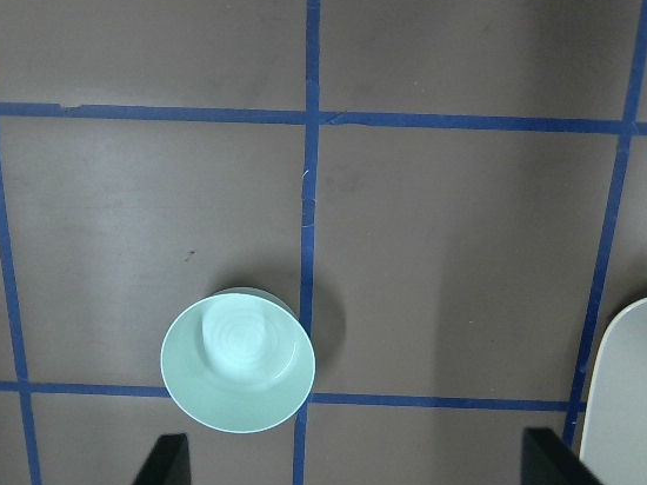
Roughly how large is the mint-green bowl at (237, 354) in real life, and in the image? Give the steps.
Real size ≈ 11.7 cm
Opposite edges: (176, 404), (298, 323)
Size in pixels = sqrt((298 - 176)^2 + (404 - 323)^2) = 146 px
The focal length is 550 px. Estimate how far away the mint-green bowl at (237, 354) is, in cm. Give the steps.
Distance from the camera = focal length * real size / size in pixels = 550 * 11.7 / 146 = 44.1 cm
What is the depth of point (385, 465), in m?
0.508
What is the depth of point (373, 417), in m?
0.493
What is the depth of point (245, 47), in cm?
40.4
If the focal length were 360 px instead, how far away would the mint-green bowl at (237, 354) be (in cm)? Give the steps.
Distance from the camera = focal length * real size / size in pixels = 360 * 11.7 / 146 = 28.8 cm
